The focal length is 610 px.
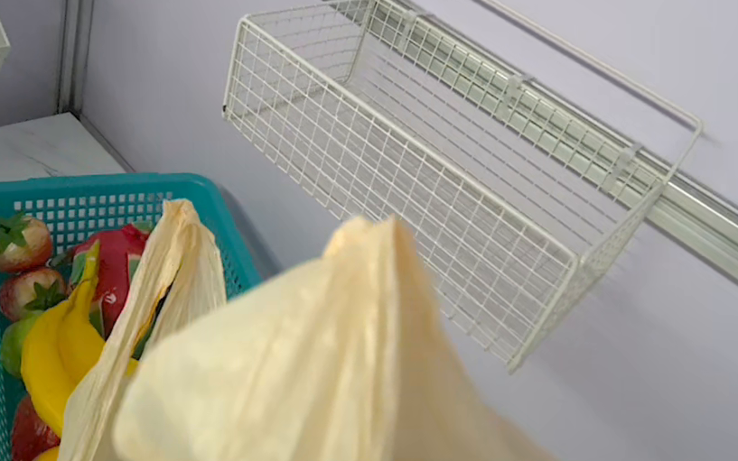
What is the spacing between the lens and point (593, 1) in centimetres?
42.1

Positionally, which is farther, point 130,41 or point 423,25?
point 130,41

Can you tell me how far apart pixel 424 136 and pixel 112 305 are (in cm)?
33.3

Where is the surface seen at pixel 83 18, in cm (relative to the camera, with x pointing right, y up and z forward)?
(-41.7, 29.0, 82.8)

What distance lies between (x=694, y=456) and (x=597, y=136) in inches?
9.31

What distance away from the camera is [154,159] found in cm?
82.5

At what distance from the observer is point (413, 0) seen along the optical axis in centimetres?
50.3

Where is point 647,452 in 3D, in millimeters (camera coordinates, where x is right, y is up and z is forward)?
(212, -156, 512)

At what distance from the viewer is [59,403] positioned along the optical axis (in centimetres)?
48.9

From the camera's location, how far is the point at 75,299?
0.539 m

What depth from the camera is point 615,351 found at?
502mm

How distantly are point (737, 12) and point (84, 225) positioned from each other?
2.047 ft

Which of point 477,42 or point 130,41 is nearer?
point 477,42

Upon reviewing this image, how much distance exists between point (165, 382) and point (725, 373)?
0.473 meters

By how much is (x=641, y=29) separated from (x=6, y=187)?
1.937 feet

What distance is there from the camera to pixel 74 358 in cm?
50.1

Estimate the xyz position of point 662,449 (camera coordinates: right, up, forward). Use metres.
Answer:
(0.220, -0.151, 0.503)

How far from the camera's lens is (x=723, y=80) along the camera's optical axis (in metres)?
0.392

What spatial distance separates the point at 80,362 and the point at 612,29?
472mm

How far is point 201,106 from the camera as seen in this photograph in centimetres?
72.9
